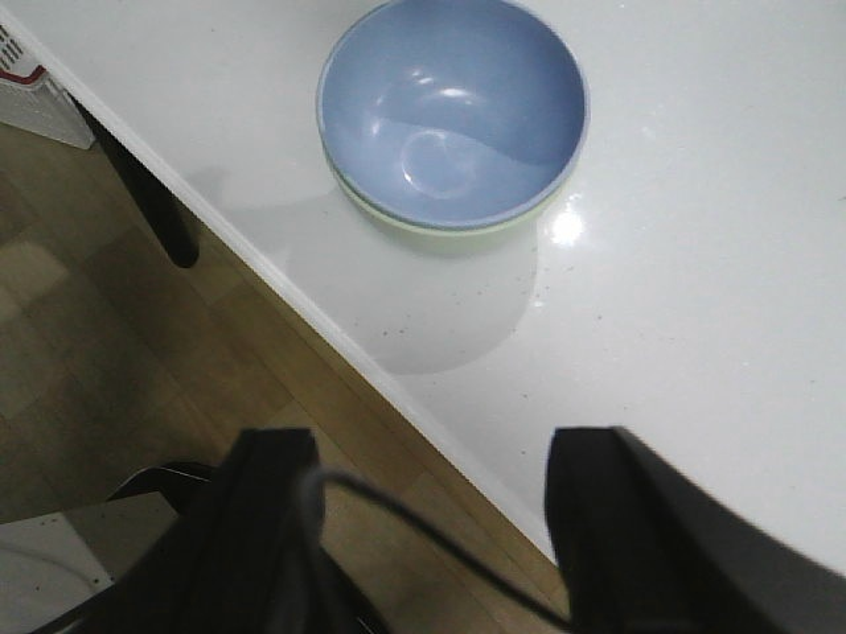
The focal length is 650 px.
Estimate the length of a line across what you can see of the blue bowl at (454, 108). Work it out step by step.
Actual size ≈ 13.1 cm
Opposite edges: (317, 116), (584, 116)
Size in the image = 584 - 317 = 267 px
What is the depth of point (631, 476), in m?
0.094
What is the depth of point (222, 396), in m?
1.156
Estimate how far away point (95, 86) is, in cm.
42.3
